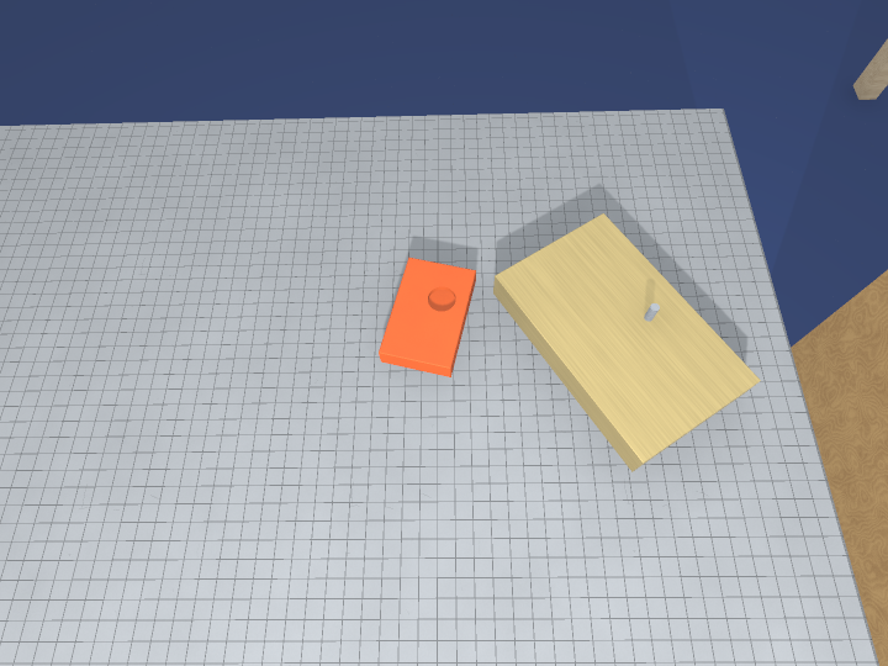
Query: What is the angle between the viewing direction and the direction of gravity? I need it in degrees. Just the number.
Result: 25
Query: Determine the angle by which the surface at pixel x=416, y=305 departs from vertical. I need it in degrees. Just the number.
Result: 90
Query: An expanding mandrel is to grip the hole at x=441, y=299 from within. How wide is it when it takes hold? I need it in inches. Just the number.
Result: 0.7
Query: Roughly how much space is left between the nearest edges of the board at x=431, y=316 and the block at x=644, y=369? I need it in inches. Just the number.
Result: 0.5
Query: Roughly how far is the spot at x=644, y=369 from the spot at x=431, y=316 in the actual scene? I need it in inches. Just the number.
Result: 5.0
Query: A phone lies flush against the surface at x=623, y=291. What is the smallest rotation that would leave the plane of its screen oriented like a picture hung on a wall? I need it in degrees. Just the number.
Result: 90
